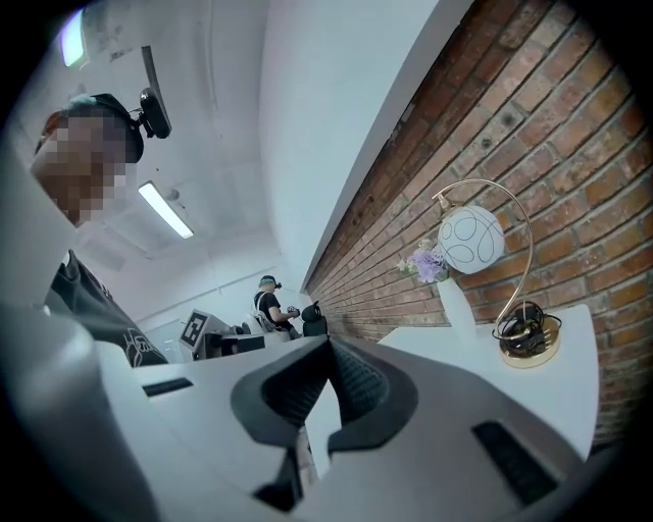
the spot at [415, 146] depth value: 38.7 centimetres.
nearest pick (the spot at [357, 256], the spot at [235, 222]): The spot at [357, 256].
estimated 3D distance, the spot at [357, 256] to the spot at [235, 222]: 285.0 centimetres.
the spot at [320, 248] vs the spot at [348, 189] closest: The spot at [348, 189].
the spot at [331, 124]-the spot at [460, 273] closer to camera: The spot at [460, 273].
